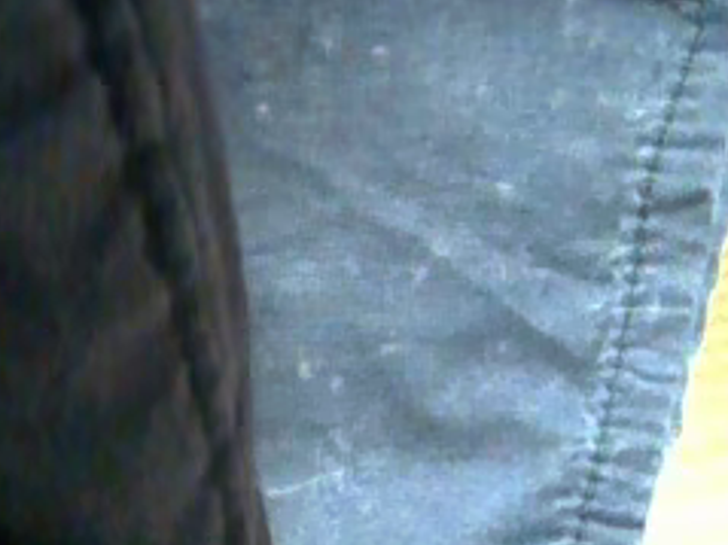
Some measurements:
**How far away from the viewer does the surface at (437, 226) sit?**
14.8cm

**Say how far the surface at (671, 53) is from the surface at (226, 132).**
6.3cm

**Depth reading at the surface at (717, 83)?**
15.1cm

